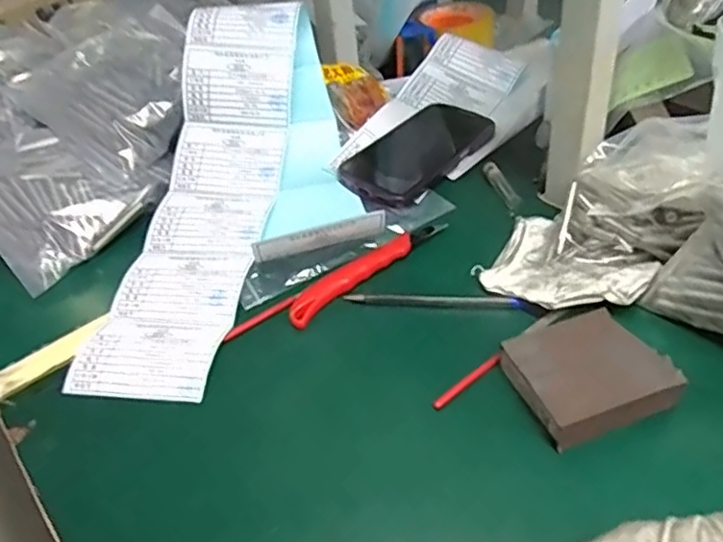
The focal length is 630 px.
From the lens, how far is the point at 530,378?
37.1 centimetres

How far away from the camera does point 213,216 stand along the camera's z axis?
1.777 ft

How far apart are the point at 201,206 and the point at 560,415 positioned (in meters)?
0.352

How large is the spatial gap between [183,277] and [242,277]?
48 millimetres

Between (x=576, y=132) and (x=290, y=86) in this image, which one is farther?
(x=290, y=86)

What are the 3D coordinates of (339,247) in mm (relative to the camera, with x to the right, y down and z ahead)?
(-18, -19, 508)

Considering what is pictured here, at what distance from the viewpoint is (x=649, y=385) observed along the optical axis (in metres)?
0.353

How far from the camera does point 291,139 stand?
0.583m

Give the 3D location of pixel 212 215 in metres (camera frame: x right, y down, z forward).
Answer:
(-0.129, -0.048, 0.543)

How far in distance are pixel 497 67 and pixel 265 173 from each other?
0.309 metres

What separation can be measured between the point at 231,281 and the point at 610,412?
0.286 meters

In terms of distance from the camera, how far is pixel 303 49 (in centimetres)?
62.1

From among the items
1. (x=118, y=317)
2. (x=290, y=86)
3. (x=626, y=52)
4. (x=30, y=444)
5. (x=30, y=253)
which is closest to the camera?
(x=30, y=444)

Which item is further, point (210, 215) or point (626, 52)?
point (626, 52)

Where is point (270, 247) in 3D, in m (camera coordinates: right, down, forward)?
(-0.067, -0.017, 0.460)

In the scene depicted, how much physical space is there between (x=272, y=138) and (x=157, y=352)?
23.9cm

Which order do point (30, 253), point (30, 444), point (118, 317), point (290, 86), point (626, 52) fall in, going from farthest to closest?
1. point (626, 52)
2. point (290, 86)
3. point (30, 253)
4. point (118, 317)
5. point (30, 444)

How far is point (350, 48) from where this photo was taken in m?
0.687

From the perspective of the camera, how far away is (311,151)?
585mm

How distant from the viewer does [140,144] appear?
0.593 metres

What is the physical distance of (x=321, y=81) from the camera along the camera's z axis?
2.049ft

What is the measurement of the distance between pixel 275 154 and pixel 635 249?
320mm
